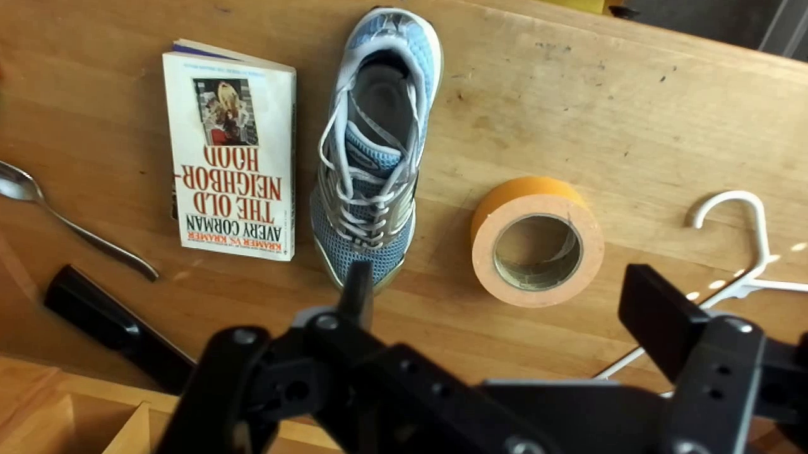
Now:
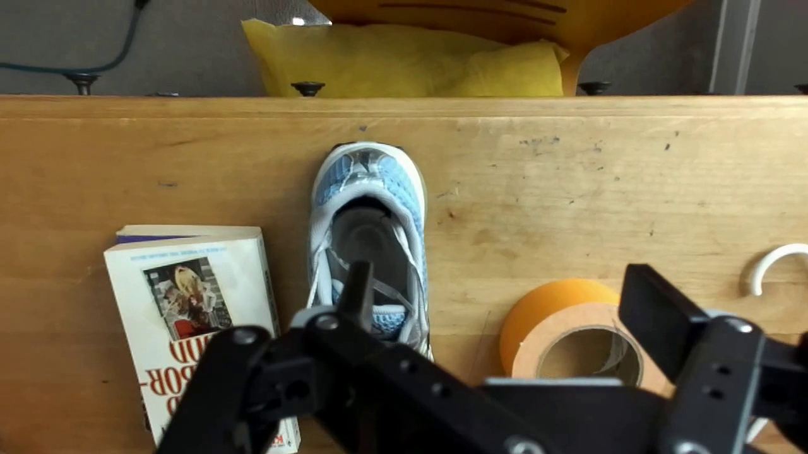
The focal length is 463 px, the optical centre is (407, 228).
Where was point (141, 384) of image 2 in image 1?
[176, 176]
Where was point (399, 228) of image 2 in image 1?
[411, 86]
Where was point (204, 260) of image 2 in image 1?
[245, 81]
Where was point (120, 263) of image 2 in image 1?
[175, 67]
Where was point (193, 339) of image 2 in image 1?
[224, 148]
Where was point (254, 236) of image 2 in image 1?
[290, 71]
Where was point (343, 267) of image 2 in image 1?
[358, 114]
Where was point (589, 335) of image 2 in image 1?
[546, 223]
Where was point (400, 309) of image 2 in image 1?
[397, 153]
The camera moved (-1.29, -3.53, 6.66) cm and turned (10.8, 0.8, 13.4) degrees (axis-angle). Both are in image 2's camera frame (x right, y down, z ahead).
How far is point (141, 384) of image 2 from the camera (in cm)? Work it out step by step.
Same point in image 1: (176, 176)
Lens distortion: small
With the camera's turn undone = (176, 176) rotated by (-10.8, -0.8, -13.4) degrees = (170, 319)
Shift in y = 319 - 384 = -65 px
Pixels from centre = 319 - 228 = 91 px
Depth = (focal length · move down - pixels from centre · move ahead) / shift = (463 · (-3.53) - 91 · 6.66) / (-65) = (-1634.39 - 606.06) / (-65) = -2240.45 / (-65) = 34.5 cm
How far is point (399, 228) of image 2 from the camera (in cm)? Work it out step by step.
Same point in image 1: (411, 86)
Lens distortion: small
With the camera's turn undone = (411, 86) rotated by (-10.8, -0.8, -13.4) degrees = (383, 180)
Shift in y = 180 - 228 = -48 px
Pixels from centre = 180 - 228 = -48 px
Depth = (focal length · move down - pixels from centre · move ahead) / shift = (463 · (-3.53) - (-48) · 6.66) / (-48) = (-1634.39 - (-319.68)) / (-48) = -1314.71 / (-48) = 27.4 cm
